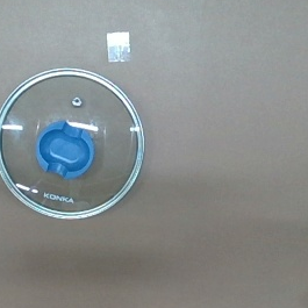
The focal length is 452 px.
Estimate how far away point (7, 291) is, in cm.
56.2
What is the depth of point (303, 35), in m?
0.483
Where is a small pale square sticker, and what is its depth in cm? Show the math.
Location: (121, 46)
Edge pixels: (117, 33), (119, 62)
Span in pixels = √((119 - 117)² + (62 - 33)²) = 29 px
True span ≈ 3.0 cm
Depth = focal length × true span / span in pixels = 452 × 3.0 / 29 = 46.8 cm
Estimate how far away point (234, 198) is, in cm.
53.1
